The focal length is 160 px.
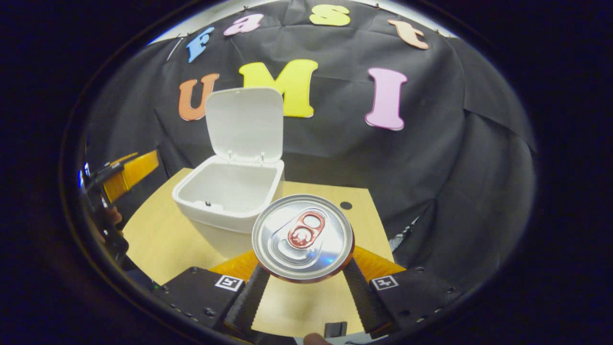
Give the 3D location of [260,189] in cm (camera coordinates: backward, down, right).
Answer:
(-39.3, 3.6, -12.7)

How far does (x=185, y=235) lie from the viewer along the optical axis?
378mm

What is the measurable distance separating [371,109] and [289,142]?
376 millimetres

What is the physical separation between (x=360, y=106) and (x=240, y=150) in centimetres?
47.5

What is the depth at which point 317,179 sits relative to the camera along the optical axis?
73.6 cm

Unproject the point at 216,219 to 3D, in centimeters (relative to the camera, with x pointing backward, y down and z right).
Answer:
(-20.8, 7.7, -14.8)

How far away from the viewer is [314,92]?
0.519 m

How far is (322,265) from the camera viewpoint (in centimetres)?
8.8

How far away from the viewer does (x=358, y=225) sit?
52.9 centimetres

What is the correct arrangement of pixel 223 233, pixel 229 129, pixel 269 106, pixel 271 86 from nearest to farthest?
pixel 223 233 → pixel 269 106 → pixel 229 129 → pixel 271 86

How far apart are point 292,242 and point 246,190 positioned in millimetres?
343

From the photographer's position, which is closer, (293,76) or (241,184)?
(241,184)

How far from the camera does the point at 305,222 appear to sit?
103 mm

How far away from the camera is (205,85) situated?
51.1cm

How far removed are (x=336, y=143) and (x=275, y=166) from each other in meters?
0.359

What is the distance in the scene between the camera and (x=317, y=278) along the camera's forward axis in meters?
0.081

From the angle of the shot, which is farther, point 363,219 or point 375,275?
point 363,219

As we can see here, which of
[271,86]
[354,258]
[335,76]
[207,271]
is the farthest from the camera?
[271,86]

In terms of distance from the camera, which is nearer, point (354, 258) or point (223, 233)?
point (354, 258)

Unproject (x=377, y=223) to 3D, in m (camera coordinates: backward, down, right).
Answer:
(-0.540, 0.209, 0.280)

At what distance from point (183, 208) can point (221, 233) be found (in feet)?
0.299

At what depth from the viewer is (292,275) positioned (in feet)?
0.270

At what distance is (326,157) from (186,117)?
84.1 cm
